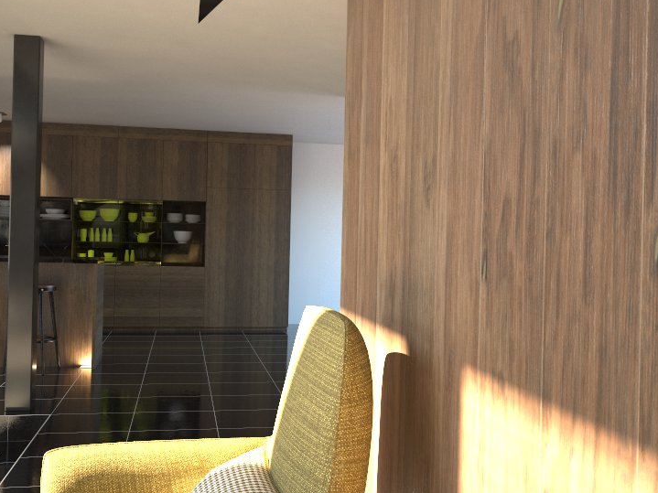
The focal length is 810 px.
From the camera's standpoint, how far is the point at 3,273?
7781mm

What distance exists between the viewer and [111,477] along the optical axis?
231 centimetres

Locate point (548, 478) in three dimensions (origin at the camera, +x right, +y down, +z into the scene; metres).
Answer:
(0.36, 0.38, 1.32)

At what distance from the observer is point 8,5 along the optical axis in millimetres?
5115

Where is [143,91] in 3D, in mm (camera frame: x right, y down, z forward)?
(-1837, -1533, 8099)

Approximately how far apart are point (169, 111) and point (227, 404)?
4.26 m

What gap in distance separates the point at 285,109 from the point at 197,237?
342 cm

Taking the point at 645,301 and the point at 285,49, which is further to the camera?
the point at 285,49

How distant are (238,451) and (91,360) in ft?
18.7

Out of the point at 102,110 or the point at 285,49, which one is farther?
the point at 102,110

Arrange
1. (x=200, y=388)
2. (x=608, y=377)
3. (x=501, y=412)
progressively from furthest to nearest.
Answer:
(x=200, y=388), (x=501, y=412), (x=608, y=377)

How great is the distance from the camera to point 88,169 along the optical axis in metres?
10.7

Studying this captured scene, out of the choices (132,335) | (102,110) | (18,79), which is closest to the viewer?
(18,79)

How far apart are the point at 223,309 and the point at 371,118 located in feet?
28.2

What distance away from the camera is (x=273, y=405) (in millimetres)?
6228

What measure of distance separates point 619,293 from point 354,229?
1785mm

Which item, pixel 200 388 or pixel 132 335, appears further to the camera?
pixel 132 335

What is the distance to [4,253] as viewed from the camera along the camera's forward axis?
1127 cm

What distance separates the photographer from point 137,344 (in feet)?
31.3

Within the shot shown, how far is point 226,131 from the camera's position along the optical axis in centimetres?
1097

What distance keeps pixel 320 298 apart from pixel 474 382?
10502 mm

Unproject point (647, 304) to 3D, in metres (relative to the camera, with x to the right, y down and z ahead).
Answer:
(0.42, 0.08, 1.04)

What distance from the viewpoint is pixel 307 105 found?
8640mm
